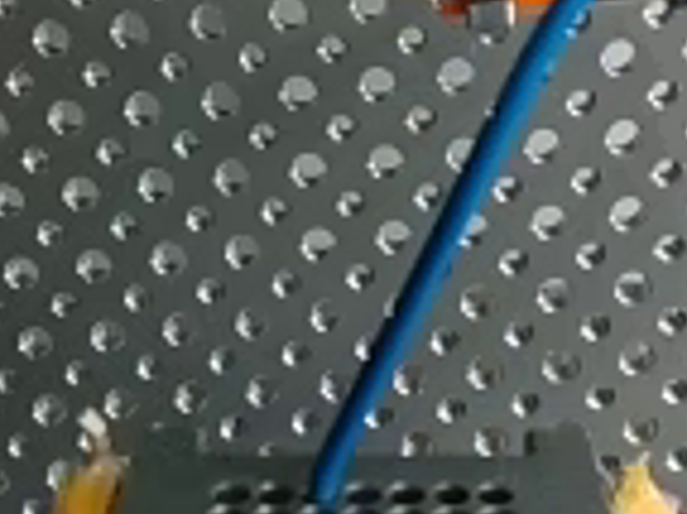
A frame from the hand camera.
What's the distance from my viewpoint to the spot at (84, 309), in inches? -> It's 15.2 in away.
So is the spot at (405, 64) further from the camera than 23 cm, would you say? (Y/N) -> Y
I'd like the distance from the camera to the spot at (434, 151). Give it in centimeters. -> I'd estimate 36.7 cm.
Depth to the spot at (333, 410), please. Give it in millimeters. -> Around 390 mm.
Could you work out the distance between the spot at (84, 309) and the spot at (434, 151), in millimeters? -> Approximately 103 mm.
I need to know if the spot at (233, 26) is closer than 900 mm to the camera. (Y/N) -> Y
